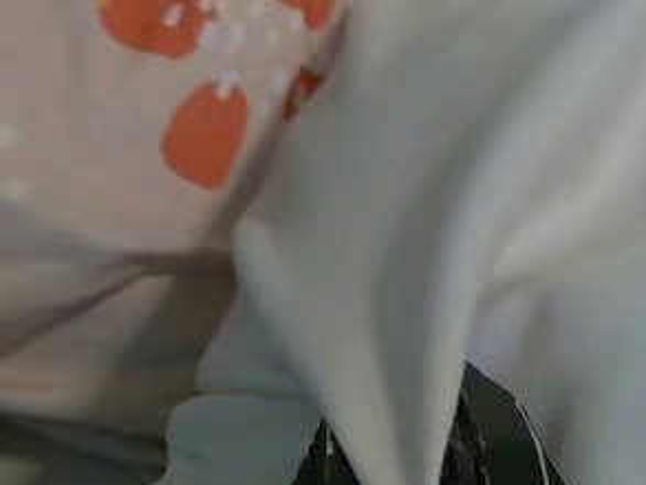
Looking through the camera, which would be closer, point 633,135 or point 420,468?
point 420,468

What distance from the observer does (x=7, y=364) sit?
0.420 m

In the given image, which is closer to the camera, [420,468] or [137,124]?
[420,468]

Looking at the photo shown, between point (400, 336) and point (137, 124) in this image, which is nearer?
point (400, 336)

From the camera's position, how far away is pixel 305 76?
498 mm

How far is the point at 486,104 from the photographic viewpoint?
133 mm

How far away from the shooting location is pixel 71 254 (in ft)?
1.283

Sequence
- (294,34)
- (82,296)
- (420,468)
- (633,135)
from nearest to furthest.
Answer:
(420,468) → (633,135) → (82,296) → (294,34)

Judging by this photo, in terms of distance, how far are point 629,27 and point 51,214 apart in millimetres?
293

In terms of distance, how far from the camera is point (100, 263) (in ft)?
1.302

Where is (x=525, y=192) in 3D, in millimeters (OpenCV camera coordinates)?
(27, -7, 119)

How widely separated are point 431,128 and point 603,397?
5.0 cm

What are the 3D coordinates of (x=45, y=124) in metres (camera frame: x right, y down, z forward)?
(-0.128, -0.054, 0.405)

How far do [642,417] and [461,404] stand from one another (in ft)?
0.070

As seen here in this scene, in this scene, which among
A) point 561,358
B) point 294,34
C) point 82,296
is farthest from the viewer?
point 294,34

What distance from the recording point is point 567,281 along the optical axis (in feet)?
0.370

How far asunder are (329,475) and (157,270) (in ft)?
1.124

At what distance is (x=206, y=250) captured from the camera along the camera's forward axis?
419mm

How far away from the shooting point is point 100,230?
1.297 ft

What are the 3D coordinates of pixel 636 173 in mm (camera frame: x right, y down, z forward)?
(46, -10, 134)

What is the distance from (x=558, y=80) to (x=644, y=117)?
0.016 m

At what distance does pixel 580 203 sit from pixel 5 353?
13.83 inches

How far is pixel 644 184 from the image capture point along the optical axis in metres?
0.133
